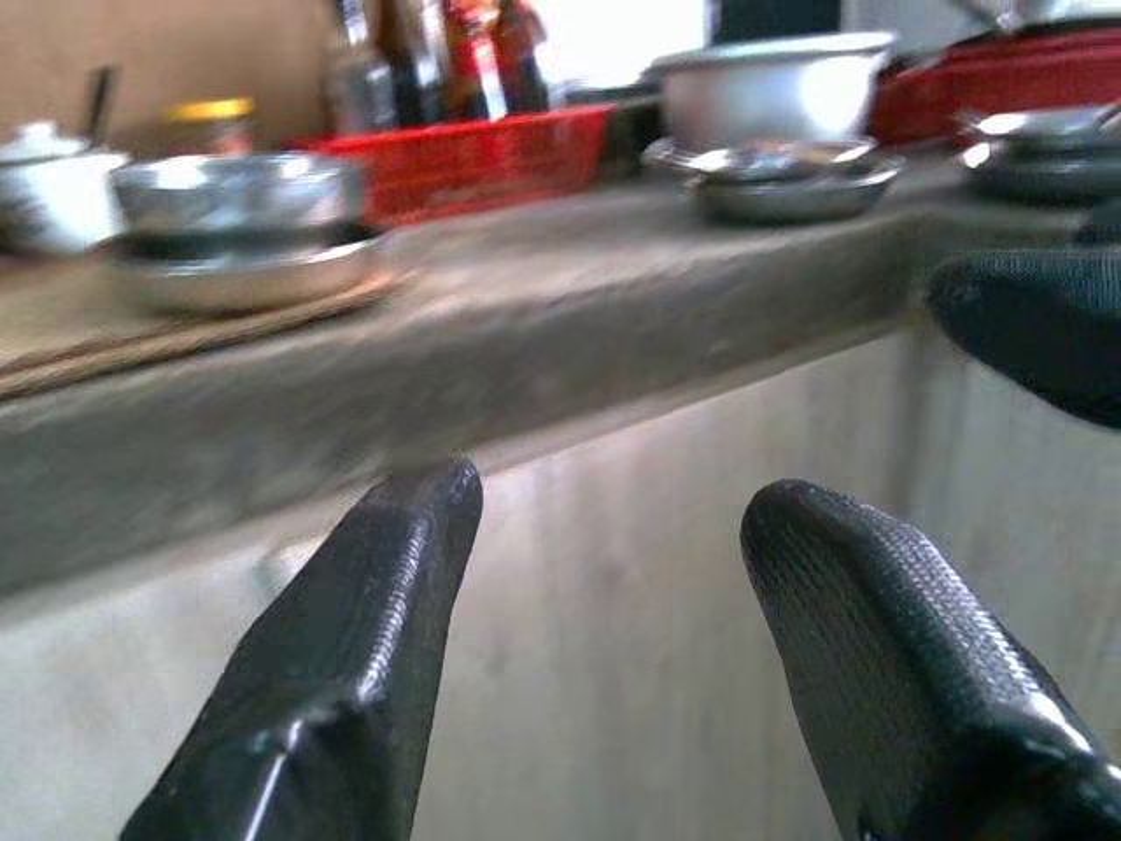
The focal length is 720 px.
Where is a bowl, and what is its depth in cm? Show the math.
Pixel: (792, 88)
Endpoints: (665, 101), (873, 84)
Span in pixels = sqrt((873 - 665)**2 + (101 - 84)**2) = 209 px
Actual span ~ 19.6 cm
Distance from the camera = focal length * actual span / span in pixels = 720 * 19.6 / 209 = 67.5 cm
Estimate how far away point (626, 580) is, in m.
0.476
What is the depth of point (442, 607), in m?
0.079
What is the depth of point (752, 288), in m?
0.447
